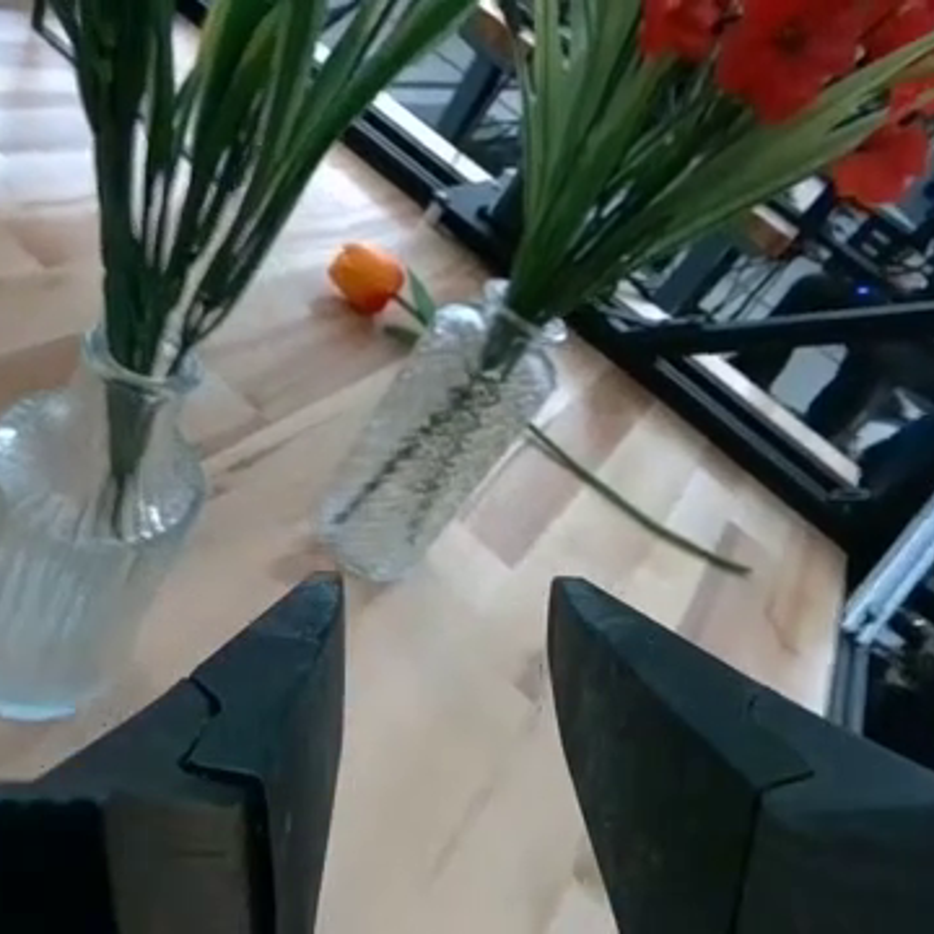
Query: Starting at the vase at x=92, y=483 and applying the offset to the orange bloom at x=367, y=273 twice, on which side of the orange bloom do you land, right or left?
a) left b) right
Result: b)
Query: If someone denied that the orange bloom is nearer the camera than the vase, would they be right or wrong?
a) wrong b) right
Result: b)
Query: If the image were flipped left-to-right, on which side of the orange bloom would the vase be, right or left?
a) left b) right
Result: b)
